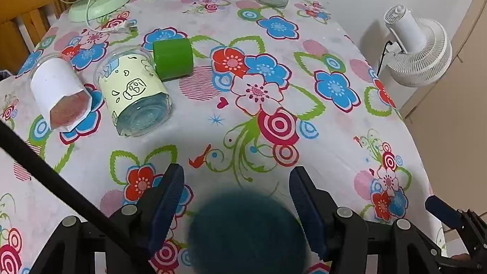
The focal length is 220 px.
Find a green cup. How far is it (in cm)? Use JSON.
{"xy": [173, 59], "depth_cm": 25.0}
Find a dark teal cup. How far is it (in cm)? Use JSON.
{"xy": [247, 247], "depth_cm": 16.7}
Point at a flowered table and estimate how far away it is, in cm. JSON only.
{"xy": [303, 78], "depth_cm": 31.0}
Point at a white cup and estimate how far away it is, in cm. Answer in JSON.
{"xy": [57, 92], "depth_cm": 17.4}
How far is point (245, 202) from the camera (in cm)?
19.4
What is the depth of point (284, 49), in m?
0.351
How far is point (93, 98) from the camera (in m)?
0.247
